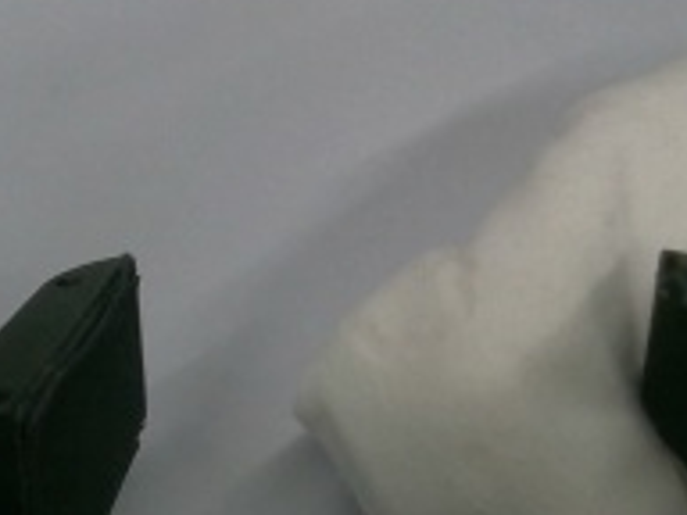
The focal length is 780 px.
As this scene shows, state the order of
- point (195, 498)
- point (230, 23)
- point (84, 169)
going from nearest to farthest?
point (195, 498), point (84, 169), point (230, 23)

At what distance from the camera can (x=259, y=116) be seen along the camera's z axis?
0.153m

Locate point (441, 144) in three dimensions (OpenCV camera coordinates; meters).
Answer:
(0.020, -0.023, 0.159)

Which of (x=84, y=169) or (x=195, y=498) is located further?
(x=84, y=169)

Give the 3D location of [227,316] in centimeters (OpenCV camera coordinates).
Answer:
(-2.0, 1.0, 13.1)

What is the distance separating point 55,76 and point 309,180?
0.176ft

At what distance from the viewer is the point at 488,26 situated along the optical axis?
0.587 ft

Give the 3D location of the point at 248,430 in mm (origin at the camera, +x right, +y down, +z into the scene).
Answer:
(-15, 27, 122)

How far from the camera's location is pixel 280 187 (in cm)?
14.6

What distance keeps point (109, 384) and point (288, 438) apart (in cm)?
4.6

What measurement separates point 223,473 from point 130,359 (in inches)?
1.39

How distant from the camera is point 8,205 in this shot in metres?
0.133

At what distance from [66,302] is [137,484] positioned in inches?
1.71

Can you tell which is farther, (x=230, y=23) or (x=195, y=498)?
(x=230, y=23)

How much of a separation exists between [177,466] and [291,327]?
30 mm

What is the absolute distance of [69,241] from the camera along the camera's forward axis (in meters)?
0.132

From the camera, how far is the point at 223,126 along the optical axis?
0.493 feet

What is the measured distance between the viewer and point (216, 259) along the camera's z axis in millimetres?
136

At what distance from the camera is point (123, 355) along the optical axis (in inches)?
3.43

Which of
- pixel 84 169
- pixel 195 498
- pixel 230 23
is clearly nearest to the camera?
pixel 195 498

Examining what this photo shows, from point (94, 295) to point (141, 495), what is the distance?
4.4 centimetres

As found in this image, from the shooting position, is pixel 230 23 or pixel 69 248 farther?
pixel 230 23

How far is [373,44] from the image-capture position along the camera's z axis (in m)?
0.169
